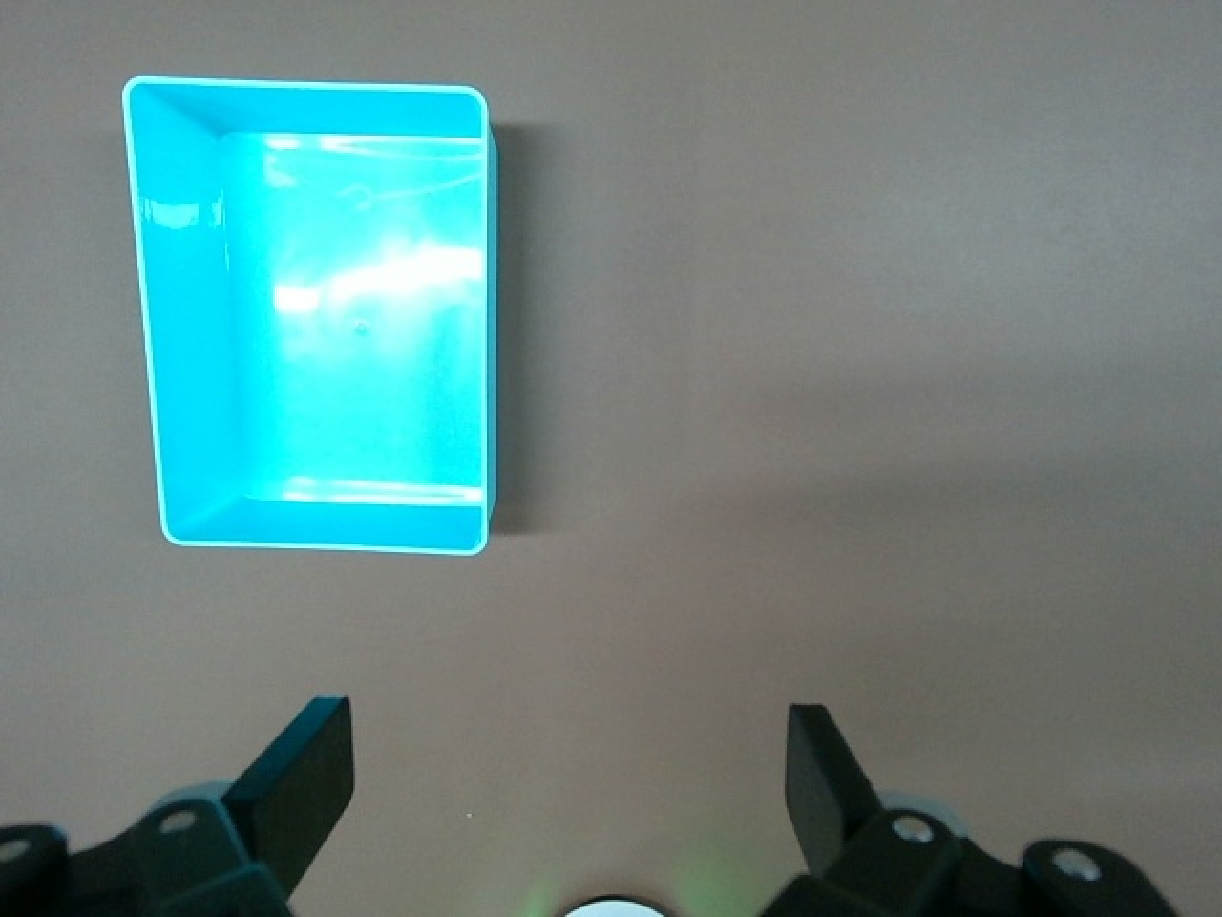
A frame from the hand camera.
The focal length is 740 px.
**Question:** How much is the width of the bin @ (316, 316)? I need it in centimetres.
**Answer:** about 25.0 cm

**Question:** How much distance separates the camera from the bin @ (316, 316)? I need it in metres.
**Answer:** about 0.607 m

